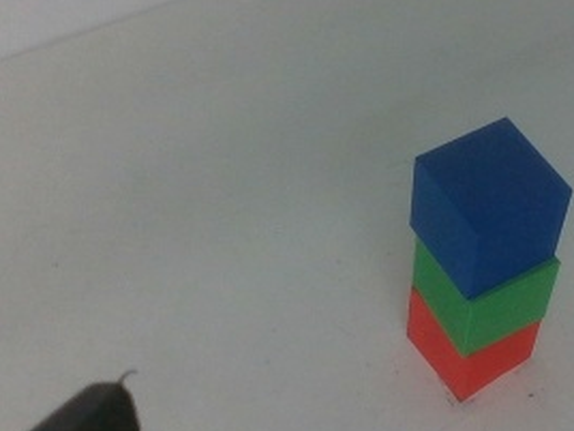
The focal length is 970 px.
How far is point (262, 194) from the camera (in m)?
0.602
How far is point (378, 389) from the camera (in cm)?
52.0
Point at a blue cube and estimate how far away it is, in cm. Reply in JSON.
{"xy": [489, 194], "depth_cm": 40.9}
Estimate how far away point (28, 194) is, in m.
0.593
